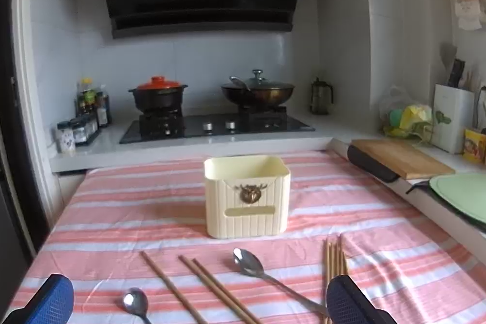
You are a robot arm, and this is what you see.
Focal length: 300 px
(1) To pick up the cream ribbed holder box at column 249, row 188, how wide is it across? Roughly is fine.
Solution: approx. 16 cm
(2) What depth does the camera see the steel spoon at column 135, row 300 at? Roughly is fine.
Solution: approx. 41 cm
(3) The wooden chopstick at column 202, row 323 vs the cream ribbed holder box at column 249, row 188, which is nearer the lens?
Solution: the wooden chopstick
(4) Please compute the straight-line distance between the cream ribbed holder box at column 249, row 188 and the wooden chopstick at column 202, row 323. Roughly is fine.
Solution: approx. 25 cm
